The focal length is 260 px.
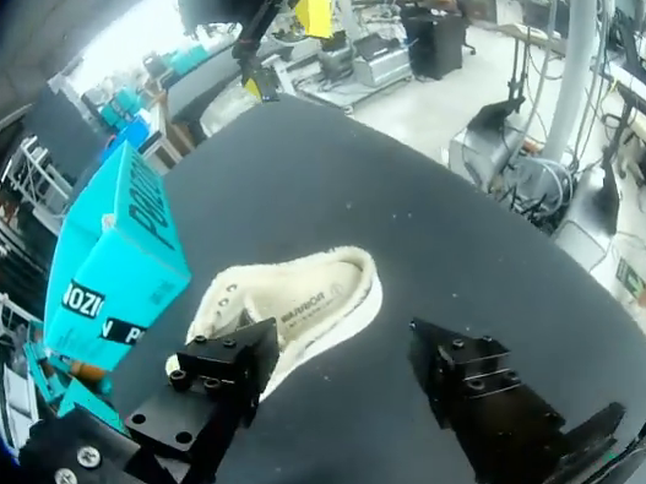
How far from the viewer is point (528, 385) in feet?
0.53

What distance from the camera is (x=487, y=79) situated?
1539 millimetres

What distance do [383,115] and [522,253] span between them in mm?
1642

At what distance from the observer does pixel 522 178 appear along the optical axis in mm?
769

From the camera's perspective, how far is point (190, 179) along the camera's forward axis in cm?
51.5

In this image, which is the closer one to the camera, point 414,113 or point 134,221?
point 134,221

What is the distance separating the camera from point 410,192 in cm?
31.4

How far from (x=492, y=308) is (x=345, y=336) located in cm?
15.1

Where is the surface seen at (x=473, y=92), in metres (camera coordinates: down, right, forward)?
(-1.141, 1.136, 1.491)

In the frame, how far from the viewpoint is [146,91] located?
3642 millimetres

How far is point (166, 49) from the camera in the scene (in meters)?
3.27

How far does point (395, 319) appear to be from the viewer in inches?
9.62

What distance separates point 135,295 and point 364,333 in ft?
1.04

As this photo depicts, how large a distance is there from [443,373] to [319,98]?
7.065 ft

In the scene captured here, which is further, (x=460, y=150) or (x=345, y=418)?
(x=460, y=150)

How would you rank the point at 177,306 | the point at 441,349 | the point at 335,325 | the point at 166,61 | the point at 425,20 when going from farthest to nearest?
the point at 166,61
the point at 425,20
the point at 177,306
the point at 335,325
the point at 441,349

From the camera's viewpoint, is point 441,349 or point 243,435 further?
point 243,435

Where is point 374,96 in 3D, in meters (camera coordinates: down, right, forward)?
(-1.129, 0.385, 1.755)

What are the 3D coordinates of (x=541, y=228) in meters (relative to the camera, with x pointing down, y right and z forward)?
(-0.043, 0.850, 0.750)

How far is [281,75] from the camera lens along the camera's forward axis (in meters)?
1.12

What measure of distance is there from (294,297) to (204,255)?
0.20m

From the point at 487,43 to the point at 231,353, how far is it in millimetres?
3571

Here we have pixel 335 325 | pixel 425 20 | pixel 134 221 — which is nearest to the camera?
pixel 335 325
